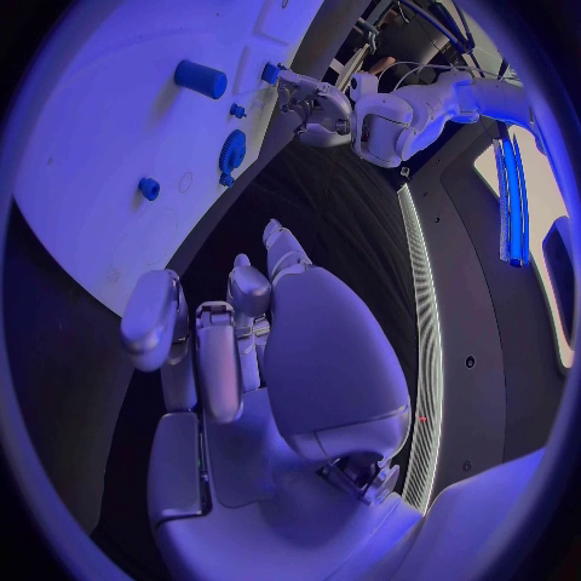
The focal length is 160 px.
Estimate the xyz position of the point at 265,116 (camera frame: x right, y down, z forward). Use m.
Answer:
(-0.041, -0.280, 0.258)

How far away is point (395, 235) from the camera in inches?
65.06

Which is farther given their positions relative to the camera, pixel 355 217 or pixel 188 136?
pixel 355 217

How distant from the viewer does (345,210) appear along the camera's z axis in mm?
1060

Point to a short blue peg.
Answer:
[200,79]

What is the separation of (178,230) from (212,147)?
0.340 feet

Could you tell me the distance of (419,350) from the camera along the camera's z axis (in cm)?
123.1

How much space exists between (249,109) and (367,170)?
2202 mm

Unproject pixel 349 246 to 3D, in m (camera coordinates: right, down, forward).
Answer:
(0.395, -0.218, 0.963)

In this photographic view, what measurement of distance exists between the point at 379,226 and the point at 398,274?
423 millimetres

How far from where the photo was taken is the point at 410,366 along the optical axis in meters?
1.136

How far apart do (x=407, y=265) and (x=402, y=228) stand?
0.604 m

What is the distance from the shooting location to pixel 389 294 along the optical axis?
1149mm

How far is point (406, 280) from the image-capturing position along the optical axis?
1488 mm

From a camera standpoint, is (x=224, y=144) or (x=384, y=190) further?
(x=384, y=190)

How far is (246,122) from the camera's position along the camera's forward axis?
210 mm

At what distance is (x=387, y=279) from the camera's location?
3.958 feet

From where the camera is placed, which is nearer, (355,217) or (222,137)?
(222,137)
